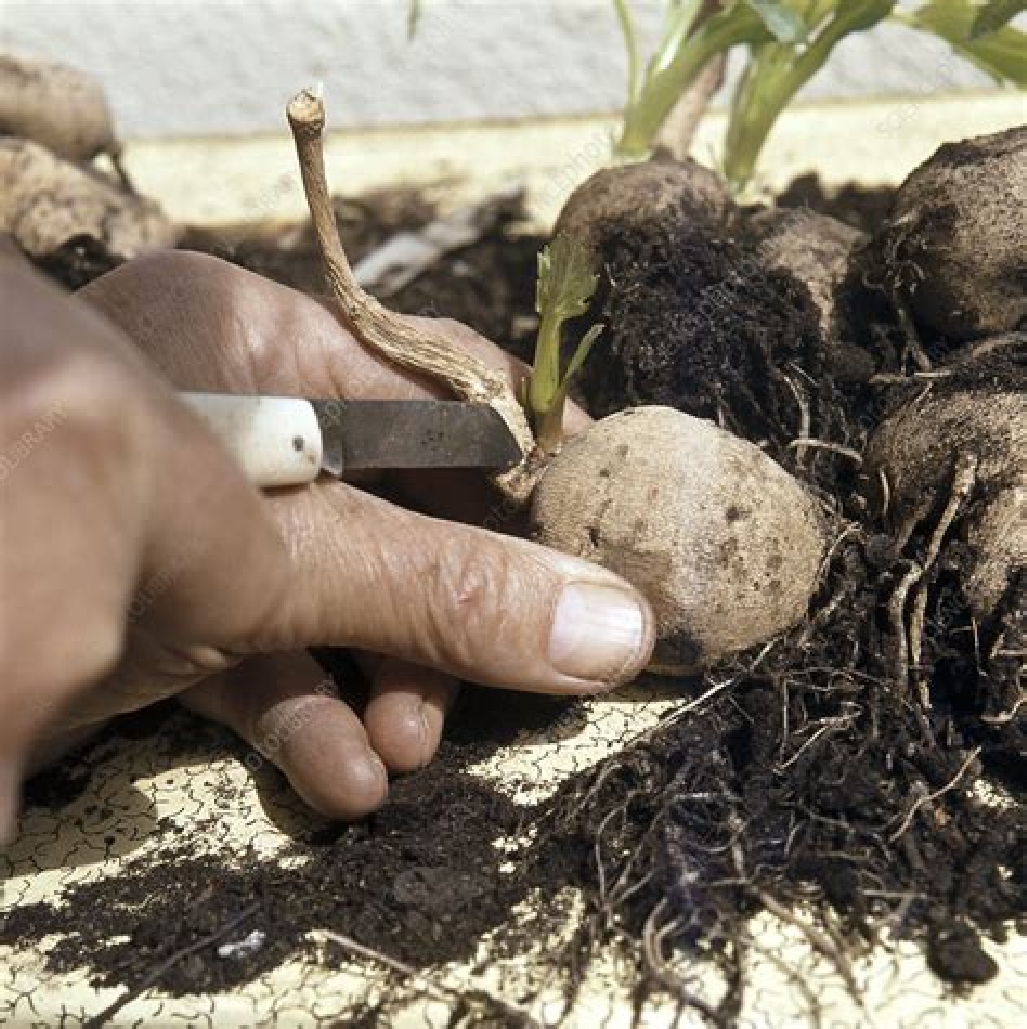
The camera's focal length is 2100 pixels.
- dist the surface at (443, 284) to the knife at pixel (349, 436): 16.1cm
- the brown tuber at pixel (622, 477) z-depth: 37.2cm
- the surface at (887, 551) camera depth: 37.4cm
